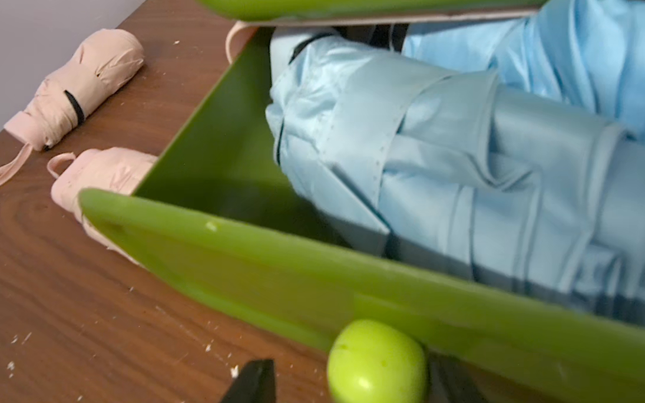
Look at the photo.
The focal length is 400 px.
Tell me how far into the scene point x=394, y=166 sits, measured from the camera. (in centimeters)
10.9
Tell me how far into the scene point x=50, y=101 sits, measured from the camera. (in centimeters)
42.0
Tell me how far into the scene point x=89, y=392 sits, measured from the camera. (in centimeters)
25.0
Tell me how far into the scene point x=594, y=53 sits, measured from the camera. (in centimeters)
9.0
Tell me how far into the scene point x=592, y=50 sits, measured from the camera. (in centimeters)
9.0
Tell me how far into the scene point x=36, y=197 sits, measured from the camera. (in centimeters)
38.8
